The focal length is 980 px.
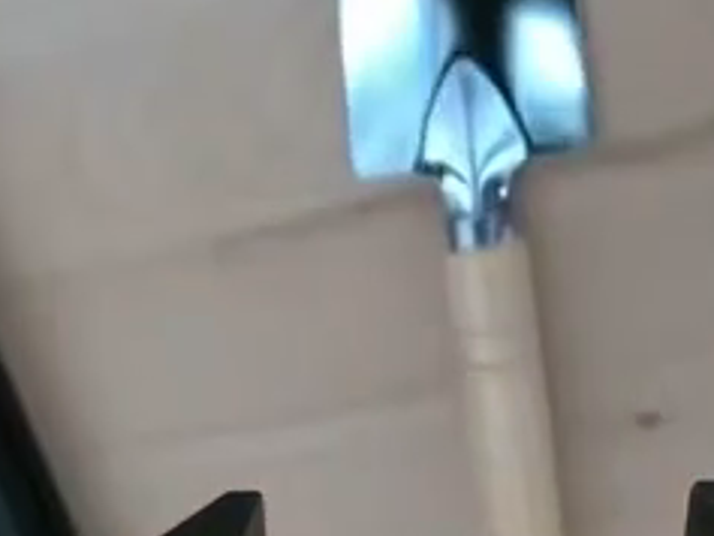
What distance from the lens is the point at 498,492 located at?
8.34 inches

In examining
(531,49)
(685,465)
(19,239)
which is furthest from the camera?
(19,239)

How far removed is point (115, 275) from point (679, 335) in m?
0.13

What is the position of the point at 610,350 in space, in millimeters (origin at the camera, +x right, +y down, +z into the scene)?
(54, 18, 208)

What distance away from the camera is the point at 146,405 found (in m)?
0.24

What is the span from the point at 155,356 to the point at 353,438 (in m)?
0.05

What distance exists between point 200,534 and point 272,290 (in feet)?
0.44

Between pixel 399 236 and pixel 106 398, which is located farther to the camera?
pixel 106 398

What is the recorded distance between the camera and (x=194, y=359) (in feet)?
0.77

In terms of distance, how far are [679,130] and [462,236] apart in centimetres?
4.7

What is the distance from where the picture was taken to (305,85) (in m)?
0.21

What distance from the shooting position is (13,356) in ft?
0.81

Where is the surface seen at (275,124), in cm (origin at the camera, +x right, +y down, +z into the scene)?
(-1.7, -3.0, 21.0)

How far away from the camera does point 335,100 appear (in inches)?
8.09

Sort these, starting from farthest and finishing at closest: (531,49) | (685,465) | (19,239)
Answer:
(19,239) > (685,465) > (531,49)

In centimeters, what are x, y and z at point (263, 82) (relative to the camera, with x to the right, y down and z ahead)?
(-1.9, -3.8, 20.8)

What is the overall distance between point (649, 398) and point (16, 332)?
15.3 cm

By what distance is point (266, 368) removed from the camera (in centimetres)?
23.0

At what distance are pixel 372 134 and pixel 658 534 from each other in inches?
4.40

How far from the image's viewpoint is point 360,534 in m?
0.24

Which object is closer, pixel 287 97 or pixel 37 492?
pixel 287 97

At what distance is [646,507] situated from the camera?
218mm

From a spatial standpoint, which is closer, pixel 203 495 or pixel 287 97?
pixel 287 97
